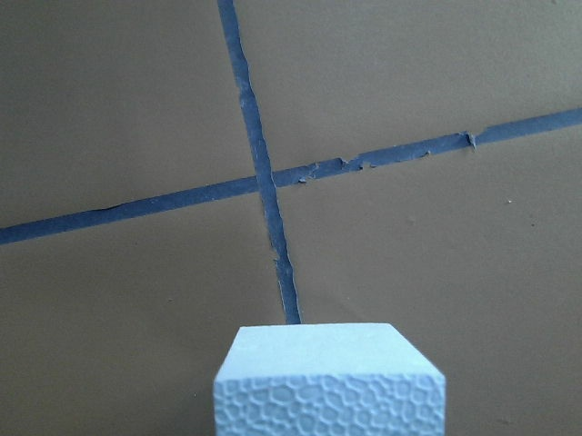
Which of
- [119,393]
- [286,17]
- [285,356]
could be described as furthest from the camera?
[286,17]

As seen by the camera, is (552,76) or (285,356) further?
(552,76)

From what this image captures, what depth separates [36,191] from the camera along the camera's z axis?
255 mm

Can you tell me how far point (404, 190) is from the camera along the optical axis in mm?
254

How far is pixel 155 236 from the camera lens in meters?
0.252

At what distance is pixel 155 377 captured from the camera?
244 millimetres

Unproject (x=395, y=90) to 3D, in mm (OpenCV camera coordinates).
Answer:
(64, -80, 260)

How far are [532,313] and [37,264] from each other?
29.3cm

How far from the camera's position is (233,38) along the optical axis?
263 mm

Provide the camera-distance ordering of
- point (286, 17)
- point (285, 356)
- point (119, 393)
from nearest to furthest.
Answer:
point (285, 356) < point (119, 393) < point (286, 17)

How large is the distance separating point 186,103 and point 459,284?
7.76 inches

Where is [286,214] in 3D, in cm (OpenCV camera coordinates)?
(-0.3, -0.3, 25.3)

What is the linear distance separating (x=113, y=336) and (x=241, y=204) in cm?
10.7

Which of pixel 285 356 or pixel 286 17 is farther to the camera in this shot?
pixel 286 17

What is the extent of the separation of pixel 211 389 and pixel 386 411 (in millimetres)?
133

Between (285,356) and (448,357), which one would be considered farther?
(448,357)

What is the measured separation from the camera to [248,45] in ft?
0.862

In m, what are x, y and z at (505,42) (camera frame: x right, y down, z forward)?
(0.133, -0.111, 0.263)

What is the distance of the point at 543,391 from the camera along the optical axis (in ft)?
0.798

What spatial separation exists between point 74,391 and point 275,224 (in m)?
0.151

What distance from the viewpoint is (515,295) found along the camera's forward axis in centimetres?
24.8

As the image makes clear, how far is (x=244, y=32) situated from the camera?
264 mm

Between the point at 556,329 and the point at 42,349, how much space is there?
0.985 feet
